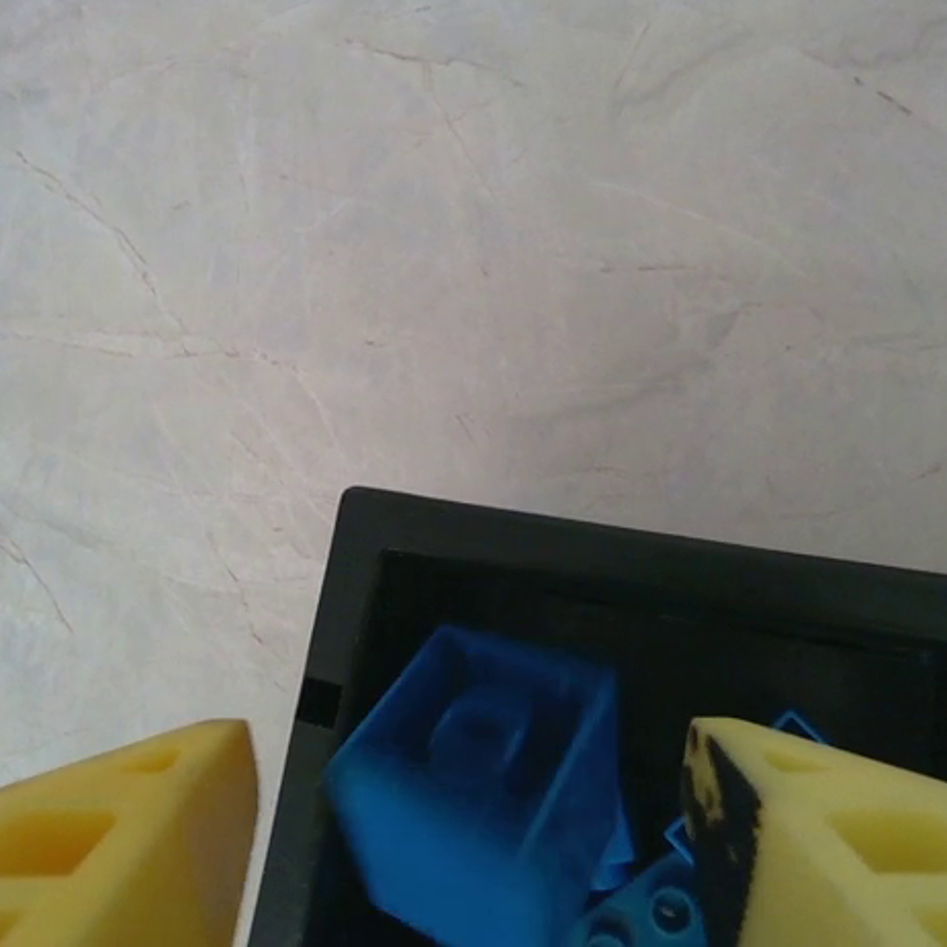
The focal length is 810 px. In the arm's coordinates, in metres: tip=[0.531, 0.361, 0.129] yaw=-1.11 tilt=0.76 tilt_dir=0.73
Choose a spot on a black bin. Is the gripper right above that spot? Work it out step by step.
Black bin: at (671, 567)
Going straight down, the gripper lands at: (576, 719)
Gap right in the image ≈ 0.025 m
Gap up in the image ≈ 0.026 m
Image right, in the arm's axes = (cos(yaw), sin(yaw)) = (cos(-1.11), sin(-1.11)) = (0.445, -0.896)
Image up, in the arm's axes = (-sin(yaw), cos(yaw)) = (0.896, 0.445)
Move = gap right × image right + gap up × image up = 0.025 × (0.445, -0.896) + 0.026 × (0.896, 0.445) = (0.034, -0.011) m
Target = tip + move = (0.531, 0.361) + (0.034, -0.011) = (0.565, 0.350) m
Length of the move = √(0.034² + (-0.011)²) = 0.036 m
Lined up (within 0.02 m)? 0.036 ≥ 0.02, so no
